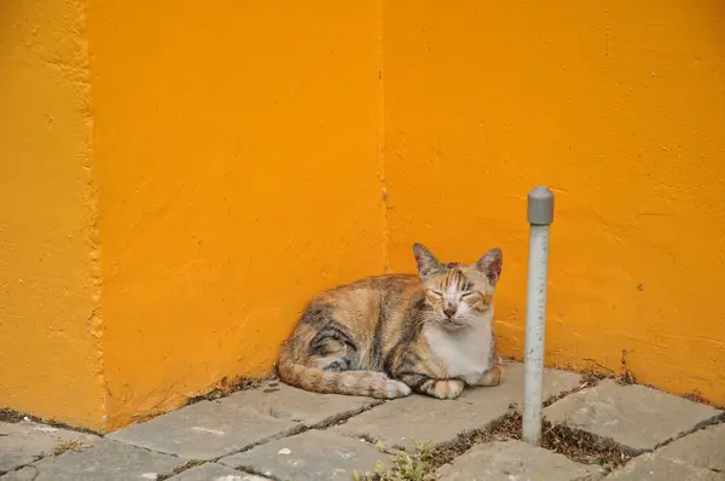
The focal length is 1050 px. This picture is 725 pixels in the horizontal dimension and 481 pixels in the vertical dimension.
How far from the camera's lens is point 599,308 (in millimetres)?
5262

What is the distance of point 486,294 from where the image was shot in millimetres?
5207

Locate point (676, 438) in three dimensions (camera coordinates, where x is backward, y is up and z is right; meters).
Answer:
(-4.64, -0.87, 1.39)

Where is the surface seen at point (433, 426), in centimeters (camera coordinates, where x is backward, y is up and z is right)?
(-480, -85, 32)

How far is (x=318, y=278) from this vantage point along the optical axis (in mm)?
5688

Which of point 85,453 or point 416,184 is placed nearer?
point 85,453

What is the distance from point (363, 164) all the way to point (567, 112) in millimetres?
1196

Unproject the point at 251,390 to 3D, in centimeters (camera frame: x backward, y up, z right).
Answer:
(-530, -76, -56)

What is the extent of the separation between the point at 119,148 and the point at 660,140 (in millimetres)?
2477

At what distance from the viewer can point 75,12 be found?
4359mm

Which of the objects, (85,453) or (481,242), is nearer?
(85,453)

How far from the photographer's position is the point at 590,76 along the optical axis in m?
5.08

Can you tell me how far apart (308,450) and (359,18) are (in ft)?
7.79

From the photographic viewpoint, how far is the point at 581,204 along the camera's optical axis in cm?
522

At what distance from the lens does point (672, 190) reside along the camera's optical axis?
16.1ft

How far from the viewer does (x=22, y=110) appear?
4629 mm

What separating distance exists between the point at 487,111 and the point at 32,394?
105 inches

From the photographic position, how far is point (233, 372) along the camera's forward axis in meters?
5.31

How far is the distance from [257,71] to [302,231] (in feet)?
2.91

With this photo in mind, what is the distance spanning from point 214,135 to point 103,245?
78 cm
